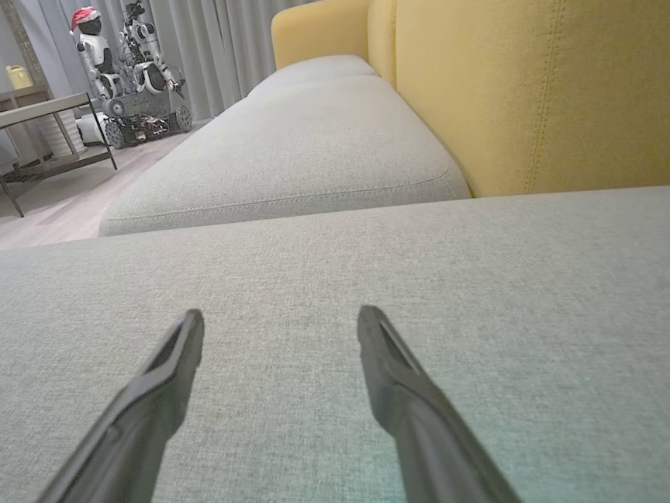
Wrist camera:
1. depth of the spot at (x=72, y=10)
~306.8 centimeters
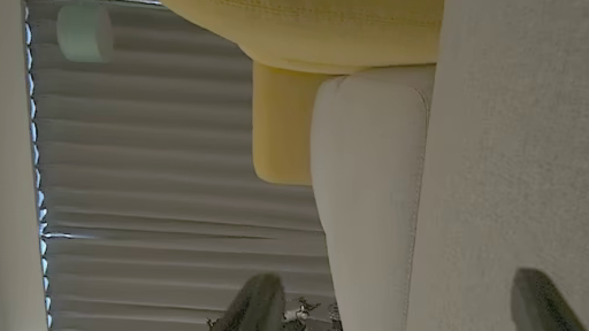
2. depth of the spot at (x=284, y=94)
~292.1 centimeters
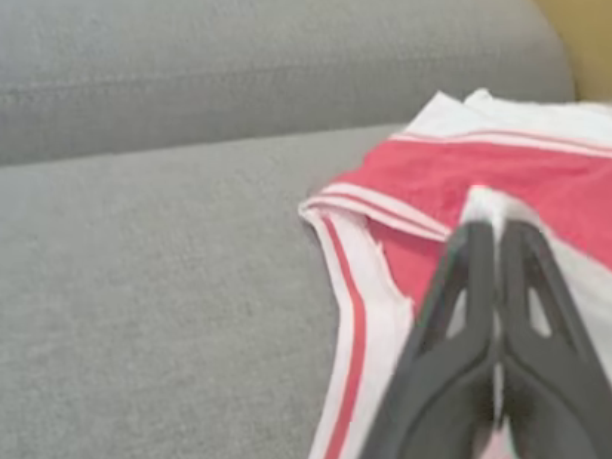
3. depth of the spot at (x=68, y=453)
~21.3 centimeters
